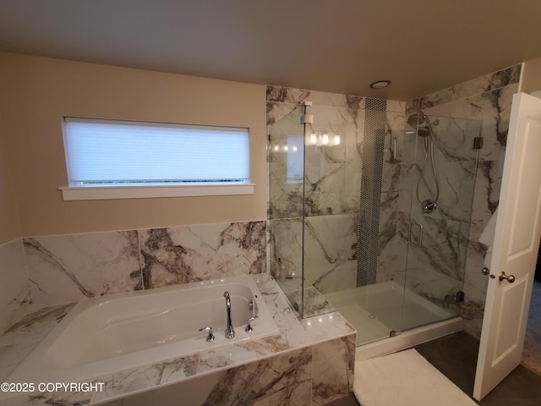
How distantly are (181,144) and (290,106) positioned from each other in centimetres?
111

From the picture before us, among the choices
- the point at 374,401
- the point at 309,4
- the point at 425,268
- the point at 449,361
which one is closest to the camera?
the point at 309,4

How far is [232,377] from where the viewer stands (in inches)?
48.4

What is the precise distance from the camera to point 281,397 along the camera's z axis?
134 centimetres

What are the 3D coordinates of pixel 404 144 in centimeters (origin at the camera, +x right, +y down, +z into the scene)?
(155, -68, 252)

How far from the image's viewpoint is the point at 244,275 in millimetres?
2221

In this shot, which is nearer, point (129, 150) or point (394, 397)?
point (394, 397)

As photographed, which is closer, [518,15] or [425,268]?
[518,15]

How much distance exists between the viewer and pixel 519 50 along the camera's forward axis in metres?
1.47

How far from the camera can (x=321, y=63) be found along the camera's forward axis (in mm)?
1630

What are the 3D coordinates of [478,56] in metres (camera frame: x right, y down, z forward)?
(1.48, -1.04, 1.55)

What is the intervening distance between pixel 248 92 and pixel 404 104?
1.89 meters

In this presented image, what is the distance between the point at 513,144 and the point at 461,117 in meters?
1.10

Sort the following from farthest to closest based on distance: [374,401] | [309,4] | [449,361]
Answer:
1. [449,361]
2. [374,401]
3. [309,4]

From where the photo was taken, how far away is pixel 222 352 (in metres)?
1.32

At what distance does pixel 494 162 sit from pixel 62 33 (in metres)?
3.24

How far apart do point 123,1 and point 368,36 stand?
1314mm

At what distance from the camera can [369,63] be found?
1622 millimetres

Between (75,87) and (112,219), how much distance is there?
3.35 ft

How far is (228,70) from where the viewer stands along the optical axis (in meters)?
1.76

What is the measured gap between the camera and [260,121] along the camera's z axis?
6.89 feet

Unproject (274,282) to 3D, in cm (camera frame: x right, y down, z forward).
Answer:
(4, 78, 212)

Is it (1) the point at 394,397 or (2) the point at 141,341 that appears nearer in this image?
(1) the point at 394,397
